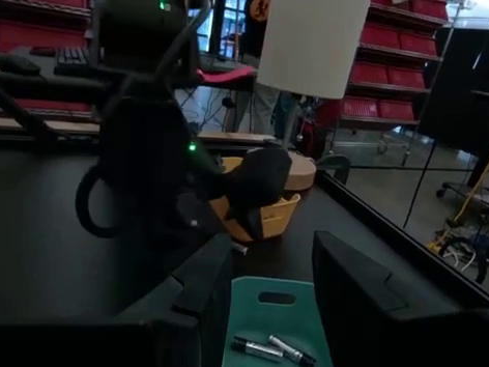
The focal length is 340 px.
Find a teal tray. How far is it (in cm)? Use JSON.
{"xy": [261, 319], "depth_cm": 29.4}
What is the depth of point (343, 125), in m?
3.50
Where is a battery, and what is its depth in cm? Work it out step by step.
Pixel: (245, 346)
Opposite edges: (233, 342), (281, 357)
Size in pixels = √((281 − 233)² + (357 − 342)²) = 50 px
Actual size ≈ 4.2 cm
Depth = focal length × actual size / size in pixels = 340 × 4.2 / 50 = 28.6 cm
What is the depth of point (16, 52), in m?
1.08
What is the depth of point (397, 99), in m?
3.62
